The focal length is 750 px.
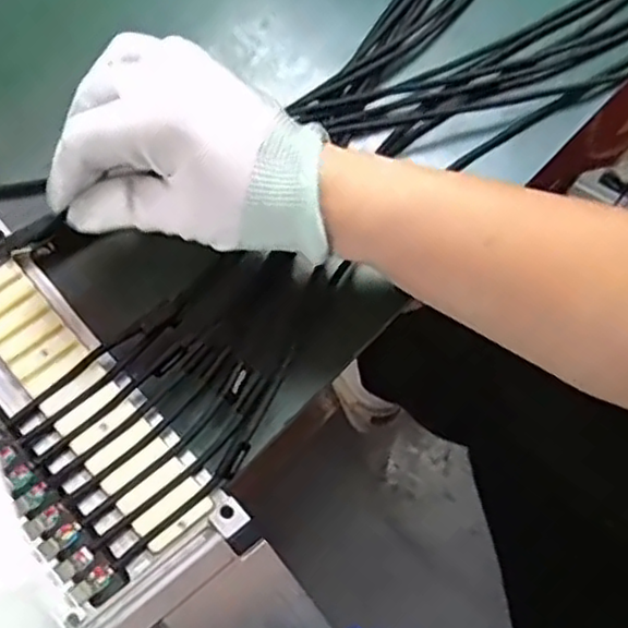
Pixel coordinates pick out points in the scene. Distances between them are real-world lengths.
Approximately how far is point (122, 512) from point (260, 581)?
69mm

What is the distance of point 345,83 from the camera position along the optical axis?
43.7cm

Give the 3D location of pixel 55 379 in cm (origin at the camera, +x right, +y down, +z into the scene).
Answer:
(-12.3, 3.2, 35.0)

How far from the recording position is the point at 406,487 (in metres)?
1.128

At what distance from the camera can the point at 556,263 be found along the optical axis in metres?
0.345

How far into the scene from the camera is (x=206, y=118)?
1.004 ft

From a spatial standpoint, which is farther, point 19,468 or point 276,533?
point 276,533

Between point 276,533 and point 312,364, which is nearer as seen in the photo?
point 312,364

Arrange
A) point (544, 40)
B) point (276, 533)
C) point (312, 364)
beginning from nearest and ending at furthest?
1. point (312, 364)
2. point (544, 40)
3. point (276, 533)

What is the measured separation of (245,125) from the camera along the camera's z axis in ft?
1.030

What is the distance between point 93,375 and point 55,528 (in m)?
0.073

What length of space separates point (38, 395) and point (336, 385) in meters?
0.480

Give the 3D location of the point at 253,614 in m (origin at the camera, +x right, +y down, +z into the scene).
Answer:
(-0.027, 0.133, 0.321)

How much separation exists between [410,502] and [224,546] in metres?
0.848

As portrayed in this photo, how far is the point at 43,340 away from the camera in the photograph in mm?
359

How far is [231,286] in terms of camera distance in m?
0.386

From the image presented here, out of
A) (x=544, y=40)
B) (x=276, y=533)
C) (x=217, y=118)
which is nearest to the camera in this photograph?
(x=217, y=118)

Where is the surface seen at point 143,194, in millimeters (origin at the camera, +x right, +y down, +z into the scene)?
(-74, -50, 325)

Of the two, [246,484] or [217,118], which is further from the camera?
[246,484]

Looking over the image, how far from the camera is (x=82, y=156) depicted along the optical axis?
1.030 ft

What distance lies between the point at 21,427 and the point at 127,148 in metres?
0.138

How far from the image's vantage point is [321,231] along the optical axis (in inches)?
12.62

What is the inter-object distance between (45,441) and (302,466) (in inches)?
33.66
